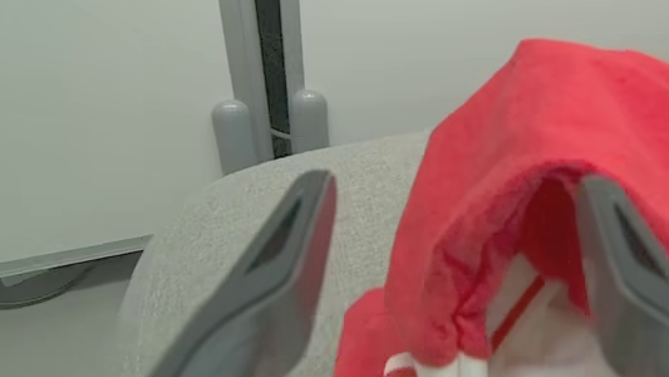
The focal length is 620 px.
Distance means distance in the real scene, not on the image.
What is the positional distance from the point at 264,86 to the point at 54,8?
0.198 m

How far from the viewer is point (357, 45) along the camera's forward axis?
0.657 m

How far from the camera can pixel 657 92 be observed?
0.444 feet

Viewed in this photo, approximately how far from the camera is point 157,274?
1.160 feet

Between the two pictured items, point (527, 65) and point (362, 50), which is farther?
point (362, 50)

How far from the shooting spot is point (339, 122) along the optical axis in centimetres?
71.4

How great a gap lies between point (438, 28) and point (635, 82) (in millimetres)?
542

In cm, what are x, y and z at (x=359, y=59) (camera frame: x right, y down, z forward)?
(2.6, -14.0, 66.7)

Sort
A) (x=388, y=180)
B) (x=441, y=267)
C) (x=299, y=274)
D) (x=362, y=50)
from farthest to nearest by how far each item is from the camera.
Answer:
(x=362, y=50) → (x=388, y=180) → (x=441, y=267) → (x=299, y=274)

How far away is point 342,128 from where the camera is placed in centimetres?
71.9

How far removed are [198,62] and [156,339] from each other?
0.380 m

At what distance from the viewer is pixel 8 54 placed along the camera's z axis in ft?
1.960

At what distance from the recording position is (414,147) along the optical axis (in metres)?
0.407

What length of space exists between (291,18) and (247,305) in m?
0.576

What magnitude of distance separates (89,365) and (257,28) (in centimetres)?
40.2

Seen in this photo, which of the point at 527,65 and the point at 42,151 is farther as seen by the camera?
the point at 42,151

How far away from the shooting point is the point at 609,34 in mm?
693

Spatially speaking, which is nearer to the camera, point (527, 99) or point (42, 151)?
point (527, 99)

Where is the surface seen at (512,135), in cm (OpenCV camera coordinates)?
(3.7, -1.1, 12.4)

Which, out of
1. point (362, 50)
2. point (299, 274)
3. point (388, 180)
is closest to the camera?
point (299, 274)

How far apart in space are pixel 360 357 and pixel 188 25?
48.2 centimetres

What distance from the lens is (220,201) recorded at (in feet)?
1.274

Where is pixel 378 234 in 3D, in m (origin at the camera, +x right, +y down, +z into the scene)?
(0.023, 0.024, 0.323)
